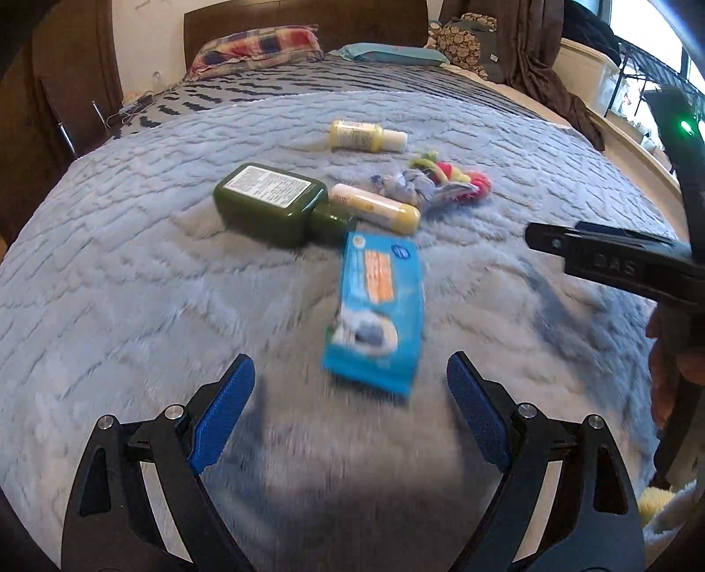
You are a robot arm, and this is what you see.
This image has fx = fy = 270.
Need depth of the small yellow bottle at (368, 137) from the camera. Measure in centimeters. No need to be exact. Reply in plain English.
25 cm or so.
How wide should I open the fingers to get around the blue wipes pack at (375, 308) in centimeters? No need to be exact. Reply in plain English.
Roughly 4 cm.
Which one is more distant from the lens: the blue wipes pack at (375, 308) or the pale yellow tube at (375, 207)? Reply in plain English.
It's the pale yellow tube.
please estimate depth for the dark green bottle at (273, 203)
Measure in centimeters. No need to be exact. Reply in plain English.
I'd say 16 cm.
What's the camera depth reading for the bed at (132, 273) in centimeters? No need to be exact. Reply in plain English.
It's 15 cm away.
